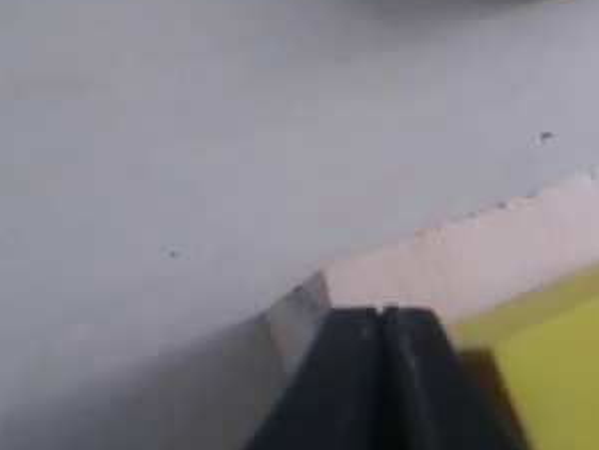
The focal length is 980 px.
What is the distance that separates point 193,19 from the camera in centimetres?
25.6

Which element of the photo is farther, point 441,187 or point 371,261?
point 441,187

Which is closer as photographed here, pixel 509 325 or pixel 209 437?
pixel 509 325

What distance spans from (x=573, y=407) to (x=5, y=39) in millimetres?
185

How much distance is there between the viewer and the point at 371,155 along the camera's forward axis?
0.840ft

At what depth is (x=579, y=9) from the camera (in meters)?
0.27

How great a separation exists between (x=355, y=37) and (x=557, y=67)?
0.06m

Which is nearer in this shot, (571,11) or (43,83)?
(43,83)

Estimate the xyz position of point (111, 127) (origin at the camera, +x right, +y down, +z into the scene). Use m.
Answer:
(-0.046, -0.024, 0.247)

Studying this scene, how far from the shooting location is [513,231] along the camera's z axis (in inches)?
6.82

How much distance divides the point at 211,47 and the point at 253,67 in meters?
0.01

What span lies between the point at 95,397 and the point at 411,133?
0.10 meters

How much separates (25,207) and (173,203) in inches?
1.34

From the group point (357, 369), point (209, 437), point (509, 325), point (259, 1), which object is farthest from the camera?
point (259, 1)

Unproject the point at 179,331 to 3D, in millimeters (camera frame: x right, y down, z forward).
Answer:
(-28, 25, 241)

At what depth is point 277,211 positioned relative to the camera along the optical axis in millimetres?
250

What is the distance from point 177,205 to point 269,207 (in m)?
0.02

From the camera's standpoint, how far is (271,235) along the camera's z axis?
0.25 m

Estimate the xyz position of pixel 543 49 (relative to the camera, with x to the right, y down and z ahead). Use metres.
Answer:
(0.069, -0.049, 0.270)

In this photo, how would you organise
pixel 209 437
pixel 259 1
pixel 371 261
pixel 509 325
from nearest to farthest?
pixel 509 325, pixel 371 261, pixel 209 437, pixel 259 1

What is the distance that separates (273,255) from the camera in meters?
0.25

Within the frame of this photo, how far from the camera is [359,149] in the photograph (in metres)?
0.26

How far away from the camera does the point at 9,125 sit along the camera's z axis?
0.800 ft
